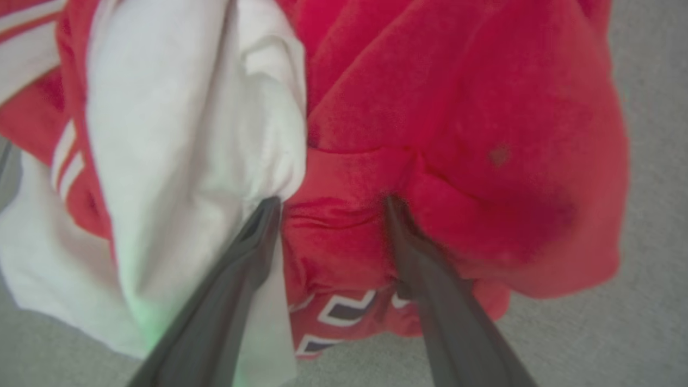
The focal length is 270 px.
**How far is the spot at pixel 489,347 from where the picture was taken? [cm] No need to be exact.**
Roughly 5 centimetres.

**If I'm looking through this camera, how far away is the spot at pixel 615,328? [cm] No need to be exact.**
Roughly 11 centimetres.

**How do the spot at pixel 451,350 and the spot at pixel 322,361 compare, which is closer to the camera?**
The spot at pixel 451,350.

